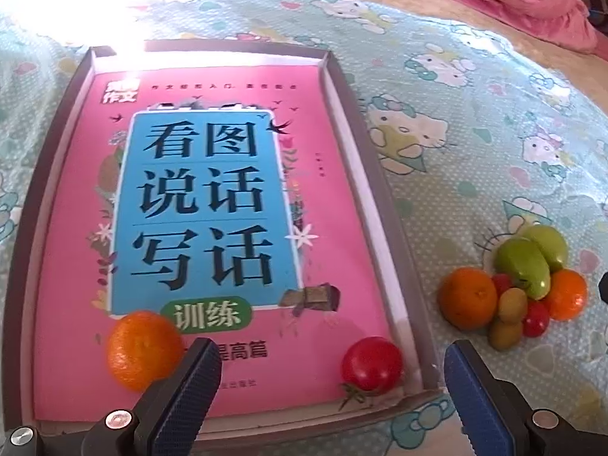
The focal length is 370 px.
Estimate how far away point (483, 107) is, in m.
0.410
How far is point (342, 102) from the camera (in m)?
0.285
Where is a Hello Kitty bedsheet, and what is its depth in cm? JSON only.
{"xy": [488, 143], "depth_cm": 36.7}
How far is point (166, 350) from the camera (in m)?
0.150
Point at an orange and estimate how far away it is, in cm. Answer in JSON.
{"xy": [146, 346], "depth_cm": 14.5}
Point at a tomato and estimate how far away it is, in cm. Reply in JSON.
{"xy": [372, 367], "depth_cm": 17.6}
